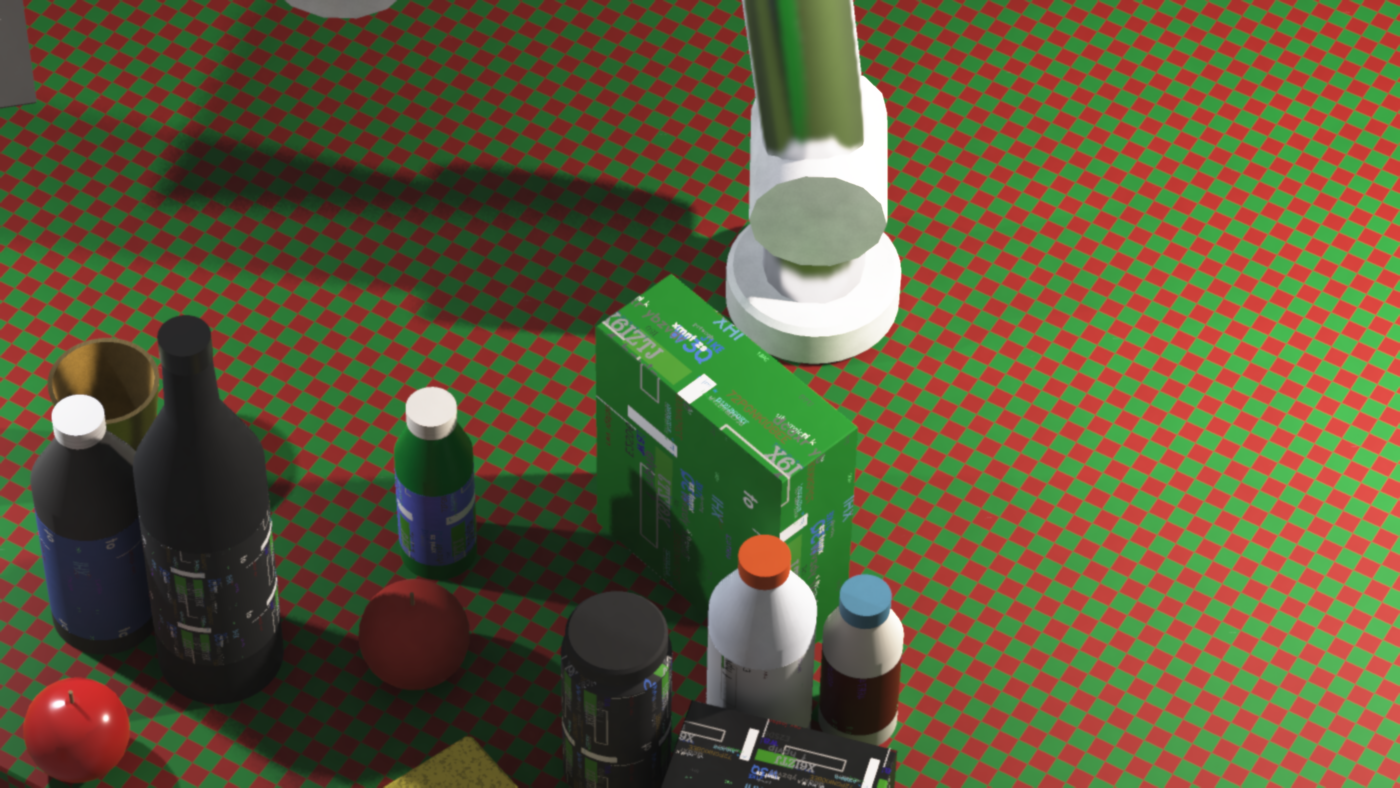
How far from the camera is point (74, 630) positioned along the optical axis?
280.1cm

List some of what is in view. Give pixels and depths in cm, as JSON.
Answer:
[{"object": "bottle", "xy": [435, 488], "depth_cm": 278.1}]

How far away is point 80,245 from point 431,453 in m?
0.375

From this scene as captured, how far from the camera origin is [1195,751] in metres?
2.778

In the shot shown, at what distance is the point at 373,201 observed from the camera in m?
3.046

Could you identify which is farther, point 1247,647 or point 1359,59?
point 1359,59

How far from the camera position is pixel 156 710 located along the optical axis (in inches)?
109.77

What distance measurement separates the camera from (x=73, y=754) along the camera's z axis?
8.908 feet

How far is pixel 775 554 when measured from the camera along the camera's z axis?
2.657 metres

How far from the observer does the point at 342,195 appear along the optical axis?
3.049m

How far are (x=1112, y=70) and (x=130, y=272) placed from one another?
2.207 ft

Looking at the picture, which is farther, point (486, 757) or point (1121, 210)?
point (1121, 210)

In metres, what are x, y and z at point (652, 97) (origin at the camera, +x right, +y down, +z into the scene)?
(-0.032, -0.198, 3.108)

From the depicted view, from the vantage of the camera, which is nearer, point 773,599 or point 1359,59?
point 773,599

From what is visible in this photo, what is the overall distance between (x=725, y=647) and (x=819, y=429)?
13.7 cm

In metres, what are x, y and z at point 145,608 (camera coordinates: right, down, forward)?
(-0.335, 0.129, 2.801)

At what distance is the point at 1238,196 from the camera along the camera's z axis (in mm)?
3058

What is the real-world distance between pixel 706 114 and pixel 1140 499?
1.381 ft
